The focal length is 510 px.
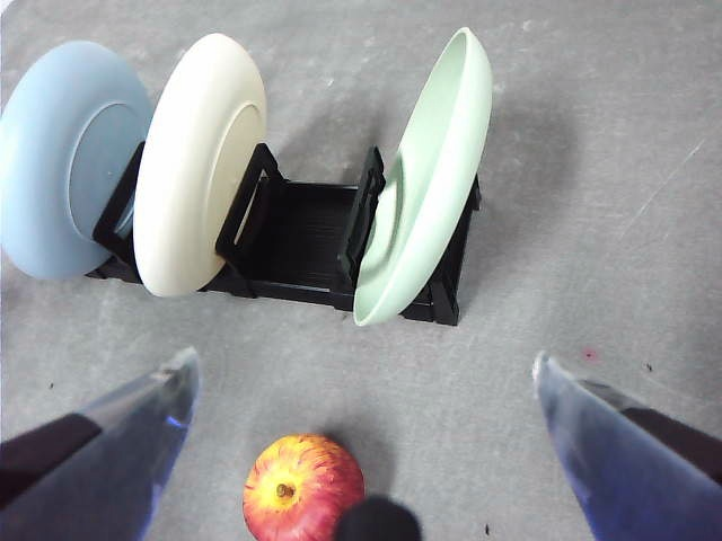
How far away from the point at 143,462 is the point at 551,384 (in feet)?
0.303

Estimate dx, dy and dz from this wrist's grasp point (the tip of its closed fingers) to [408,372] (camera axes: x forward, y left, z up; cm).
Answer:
(24.6, -2.9, -5.2)

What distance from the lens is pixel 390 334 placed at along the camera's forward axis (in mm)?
398

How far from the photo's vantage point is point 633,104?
0.434 metres

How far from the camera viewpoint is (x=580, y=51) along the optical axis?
47.7 cm

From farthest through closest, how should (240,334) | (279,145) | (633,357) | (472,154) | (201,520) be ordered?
(279,145)
(240,334)
(201,520)
(633,357)
(472,154)

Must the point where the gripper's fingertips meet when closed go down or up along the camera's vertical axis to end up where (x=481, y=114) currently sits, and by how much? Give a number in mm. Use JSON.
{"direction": "up", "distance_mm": 104}

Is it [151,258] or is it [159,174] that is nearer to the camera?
[159,174]

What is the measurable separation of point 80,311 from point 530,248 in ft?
1.377

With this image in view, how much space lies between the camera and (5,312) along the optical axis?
520 mm

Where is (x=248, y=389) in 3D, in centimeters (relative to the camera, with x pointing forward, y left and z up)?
(40.8, 9.7, -9.7)

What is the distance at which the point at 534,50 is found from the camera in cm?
49.4

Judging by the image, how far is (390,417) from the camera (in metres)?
0.367

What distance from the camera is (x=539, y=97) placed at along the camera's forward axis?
466mm

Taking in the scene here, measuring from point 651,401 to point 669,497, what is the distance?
27.8 cm

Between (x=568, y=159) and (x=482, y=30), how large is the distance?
0.628 feet

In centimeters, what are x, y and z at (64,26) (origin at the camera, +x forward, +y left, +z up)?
(77.1, 46.2, 36.8)

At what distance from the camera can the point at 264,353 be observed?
1.377ft

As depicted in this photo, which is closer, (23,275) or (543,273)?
(543,273)

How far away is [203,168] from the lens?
0.316m

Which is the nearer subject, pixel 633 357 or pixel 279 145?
pixel 633 357

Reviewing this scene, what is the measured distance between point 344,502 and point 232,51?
0.296 meters

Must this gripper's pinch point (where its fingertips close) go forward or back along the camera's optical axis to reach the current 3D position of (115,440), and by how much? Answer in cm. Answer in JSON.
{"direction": "back", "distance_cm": 4.1}

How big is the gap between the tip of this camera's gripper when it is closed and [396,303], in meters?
0.146

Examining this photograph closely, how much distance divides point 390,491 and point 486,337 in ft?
0.417

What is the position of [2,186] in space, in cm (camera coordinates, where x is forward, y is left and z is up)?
(34.4, 24.8, 5.6)

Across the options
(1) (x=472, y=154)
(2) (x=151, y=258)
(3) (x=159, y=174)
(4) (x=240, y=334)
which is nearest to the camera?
(1) (x=472, y=154)
